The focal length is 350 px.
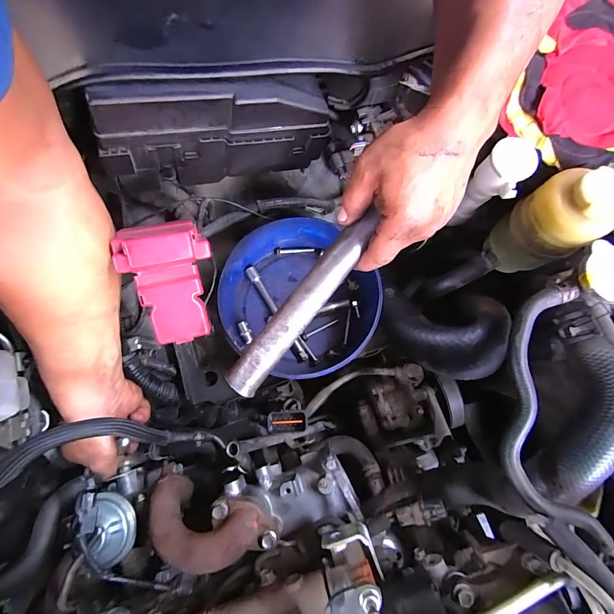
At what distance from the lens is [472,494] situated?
14.90 inches

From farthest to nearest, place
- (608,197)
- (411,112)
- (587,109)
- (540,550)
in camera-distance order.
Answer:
1. (411,112)
2. (587,109)
3. (608,197)
4. (540,550)

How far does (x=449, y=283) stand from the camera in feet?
1.449

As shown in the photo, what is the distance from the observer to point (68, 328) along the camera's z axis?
29.8 centimetres

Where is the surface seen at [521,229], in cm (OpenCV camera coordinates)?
(22.3, -8.1, 36.5)

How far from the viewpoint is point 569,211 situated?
1.060 ft

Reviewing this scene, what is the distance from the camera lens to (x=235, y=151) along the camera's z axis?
348 millimetres

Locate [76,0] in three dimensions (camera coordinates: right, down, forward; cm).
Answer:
(-19.2, -25.5, 27.9)

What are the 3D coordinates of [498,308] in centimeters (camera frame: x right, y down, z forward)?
(22.8, 0.1, 41.8)

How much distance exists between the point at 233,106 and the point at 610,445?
42.6 cm

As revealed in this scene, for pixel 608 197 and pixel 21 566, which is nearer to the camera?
pixel 608 197

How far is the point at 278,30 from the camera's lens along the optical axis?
1.016 ft

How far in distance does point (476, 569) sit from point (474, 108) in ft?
1.214

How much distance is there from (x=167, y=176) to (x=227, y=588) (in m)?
0.417

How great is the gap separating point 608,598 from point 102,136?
0.501m

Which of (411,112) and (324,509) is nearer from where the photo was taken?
(324,509)

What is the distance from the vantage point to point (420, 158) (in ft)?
0.841

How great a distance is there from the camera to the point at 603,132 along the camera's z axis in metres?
0.347

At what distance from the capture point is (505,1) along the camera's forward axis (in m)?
0.237

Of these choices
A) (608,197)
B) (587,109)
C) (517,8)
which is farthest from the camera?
(587,109)

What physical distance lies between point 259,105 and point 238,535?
39.7cm

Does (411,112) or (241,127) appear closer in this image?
(241,127)

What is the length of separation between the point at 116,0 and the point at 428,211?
1.042 feet
